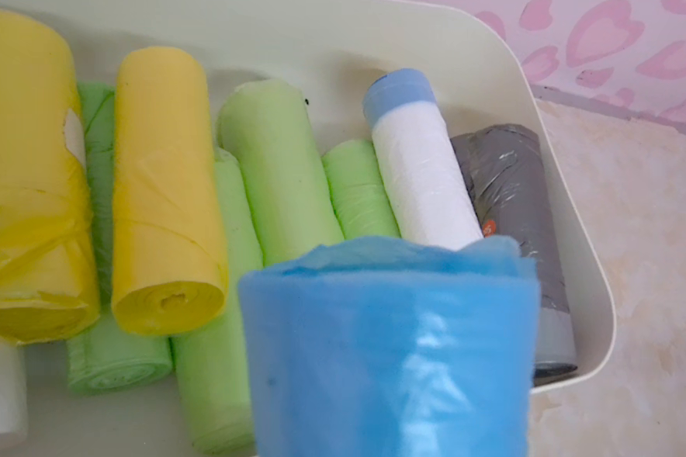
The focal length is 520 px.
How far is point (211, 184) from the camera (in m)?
0.24
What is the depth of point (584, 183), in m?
0.48
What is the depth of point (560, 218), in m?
0.34
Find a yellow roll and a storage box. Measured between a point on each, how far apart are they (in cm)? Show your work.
Yellow roll: at (168, 219), depth: about 21.6 cm
Storage box: at (106, 448), depth: about 24.6 cm
Offset in the image plane: about 10.8 cm
Depth offset = 24.6 - 21.6 = 3.0 cm
Total distance = sqrt(offset in the image plane^2 + depth offset^2) = sqrt(10.8^2 + 3.0^2) = 11.2 cm
